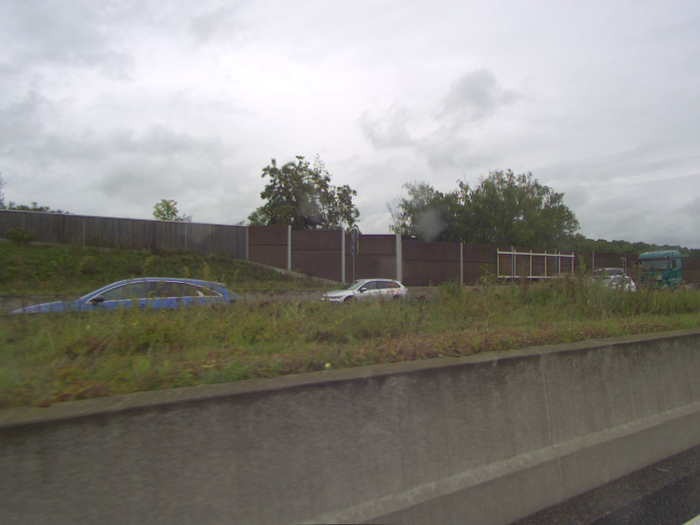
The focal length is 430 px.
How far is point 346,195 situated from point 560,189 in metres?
31.3

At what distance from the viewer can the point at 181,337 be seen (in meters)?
3.51

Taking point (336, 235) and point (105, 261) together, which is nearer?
point (105, 261)

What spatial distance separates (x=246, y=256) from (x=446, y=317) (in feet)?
90.8

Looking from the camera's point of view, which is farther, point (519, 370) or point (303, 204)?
point (303, 204)

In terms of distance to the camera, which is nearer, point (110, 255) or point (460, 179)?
point (110, 255)

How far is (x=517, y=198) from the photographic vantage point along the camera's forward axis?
62.1 meters

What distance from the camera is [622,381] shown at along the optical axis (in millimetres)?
3481

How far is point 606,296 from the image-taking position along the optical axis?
6749mm

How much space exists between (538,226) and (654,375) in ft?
168

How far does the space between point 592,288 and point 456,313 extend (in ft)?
7.22

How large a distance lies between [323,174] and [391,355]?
38206mm

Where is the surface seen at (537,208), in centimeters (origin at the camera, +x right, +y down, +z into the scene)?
(2634, -724, 6087)

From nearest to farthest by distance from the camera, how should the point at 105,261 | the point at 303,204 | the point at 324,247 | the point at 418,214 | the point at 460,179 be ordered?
1. the point at 105,261
2. the point at 324,247
3. the point at 303,204
4. the point at 460,179
5. the point at 418,214

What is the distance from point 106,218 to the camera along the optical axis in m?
27.1

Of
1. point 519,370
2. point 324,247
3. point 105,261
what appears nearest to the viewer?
point 519,370

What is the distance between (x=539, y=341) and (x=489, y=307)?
2729mm

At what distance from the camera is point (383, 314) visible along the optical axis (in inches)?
198

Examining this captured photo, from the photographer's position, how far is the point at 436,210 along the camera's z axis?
182 feet

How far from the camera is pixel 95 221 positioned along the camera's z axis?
26.8 metres

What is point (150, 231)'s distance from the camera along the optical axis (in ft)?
93.6

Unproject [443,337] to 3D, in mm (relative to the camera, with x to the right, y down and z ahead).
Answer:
(845, 644, 3882)

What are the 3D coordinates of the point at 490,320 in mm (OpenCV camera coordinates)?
(1669, 662, 5131)
